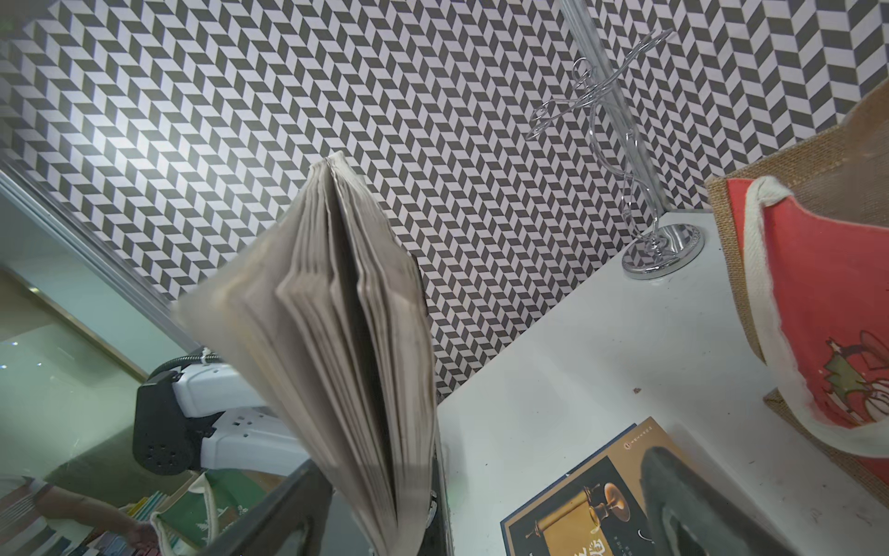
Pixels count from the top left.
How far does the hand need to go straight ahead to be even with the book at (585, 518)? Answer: Something like 115 mm.
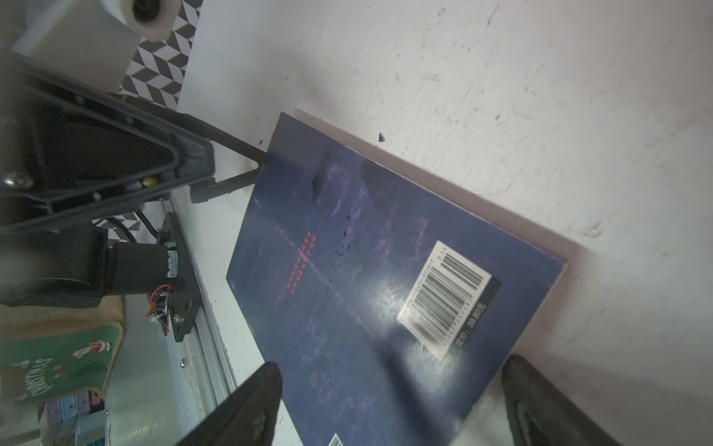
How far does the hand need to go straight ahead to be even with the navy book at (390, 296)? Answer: Something like 30 mm.
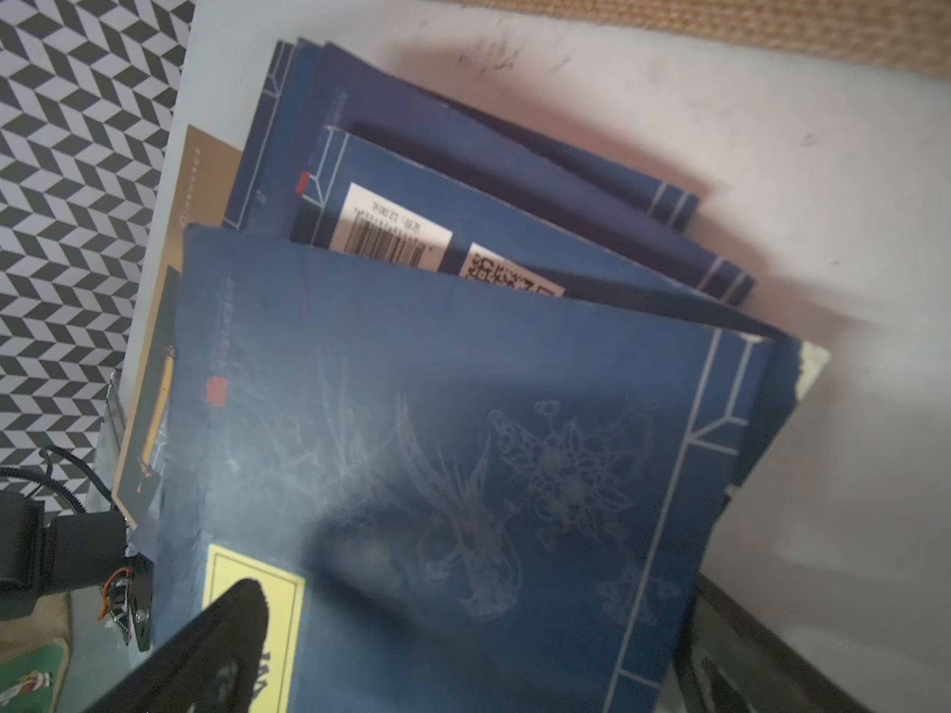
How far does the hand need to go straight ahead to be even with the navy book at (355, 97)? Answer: Something like 77 mm.
